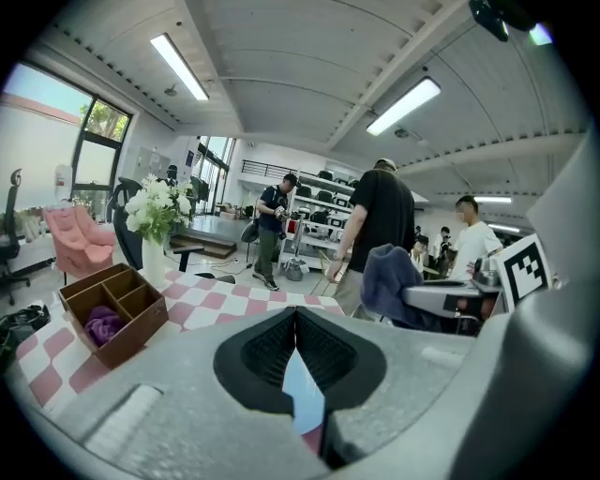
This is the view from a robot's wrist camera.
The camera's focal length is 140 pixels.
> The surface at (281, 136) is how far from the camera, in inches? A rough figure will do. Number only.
108
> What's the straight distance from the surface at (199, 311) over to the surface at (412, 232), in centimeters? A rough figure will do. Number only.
121
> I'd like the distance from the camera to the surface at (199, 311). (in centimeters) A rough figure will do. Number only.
33
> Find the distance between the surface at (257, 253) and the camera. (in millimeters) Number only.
3231
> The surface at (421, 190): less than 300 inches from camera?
yes
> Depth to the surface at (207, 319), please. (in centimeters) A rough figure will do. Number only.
31
